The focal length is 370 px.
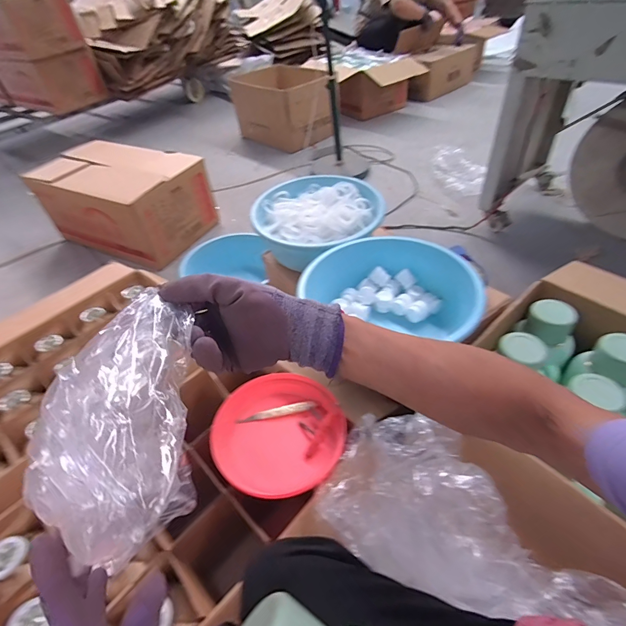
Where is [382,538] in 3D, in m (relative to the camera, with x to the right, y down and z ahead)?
(0.108, 0.349, 0.567)

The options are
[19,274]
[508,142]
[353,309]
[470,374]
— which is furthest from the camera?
[19,274]

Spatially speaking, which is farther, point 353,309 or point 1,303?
point 1,303

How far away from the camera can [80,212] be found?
141.6 centimetres

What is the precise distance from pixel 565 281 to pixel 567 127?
2.532 ft

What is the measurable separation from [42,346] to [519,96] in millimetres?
1543

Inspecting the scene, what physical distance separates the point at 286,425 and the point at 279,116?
1979 mm

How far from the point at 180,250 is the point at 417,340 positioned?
1400mm

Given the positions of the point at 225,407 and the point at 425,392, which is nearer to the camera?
the point at 425,392

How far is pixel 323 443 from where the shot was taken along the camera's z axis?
2.167ft

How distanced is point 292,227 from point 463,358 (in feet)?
2.416

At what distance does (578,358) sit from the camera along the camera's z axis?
0.795 meters

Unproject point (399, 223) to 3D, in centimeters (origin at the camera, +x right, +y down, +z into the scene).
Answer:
(38.4, -39.7, 162.0)

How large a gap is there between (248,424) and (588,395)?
63.2cm

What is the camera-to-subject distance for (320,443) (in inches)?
26.03

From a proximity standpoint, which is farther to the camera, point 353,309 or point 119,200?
point 119,200

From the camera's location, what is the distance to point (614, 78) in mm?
1052

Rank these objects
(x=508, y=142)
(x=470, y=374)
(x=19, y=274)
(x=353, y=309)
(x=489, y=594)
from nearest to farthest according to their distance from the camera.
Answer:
(x=470, y=374), (x=489, y=594), (x=353, y=309), (x=508, y=142), (x=19, y=274)

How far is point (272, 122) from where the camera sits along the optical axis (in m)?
2.220

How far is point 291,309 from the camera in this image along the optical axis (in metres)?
0.303

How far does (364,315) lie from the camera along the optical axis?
847 mm

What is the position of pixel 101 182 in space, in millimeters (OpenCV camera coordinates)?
(-801, -494, 1388)

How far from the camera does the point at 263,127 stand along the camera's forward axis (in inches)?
90.24
